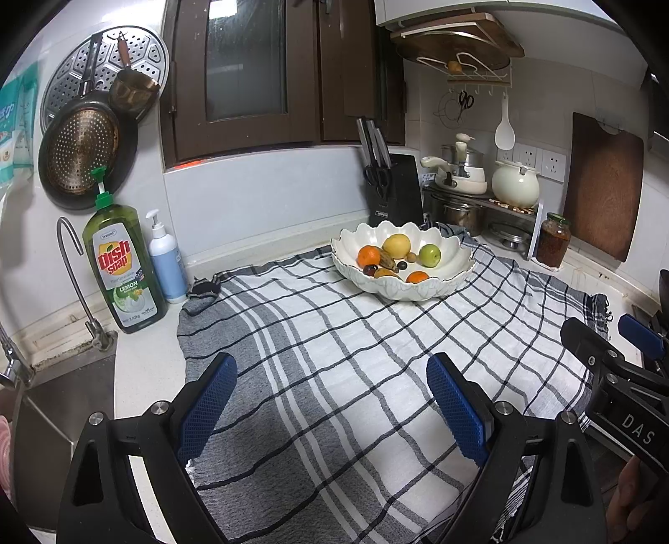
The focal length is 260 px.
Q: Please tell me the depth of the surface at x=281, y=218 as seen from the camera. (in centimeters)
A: 59.7
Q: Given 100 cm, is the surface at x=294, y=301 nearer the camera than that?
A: yes
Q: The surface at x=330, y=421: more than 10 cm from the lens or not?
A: yes
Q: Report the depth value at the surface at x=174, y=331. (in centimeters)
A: 38.3
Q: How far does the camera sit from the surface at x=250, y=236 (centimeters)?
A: 56.9
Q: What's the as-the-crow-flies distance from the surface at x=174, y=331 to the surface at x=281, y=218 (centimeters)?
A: 35.6
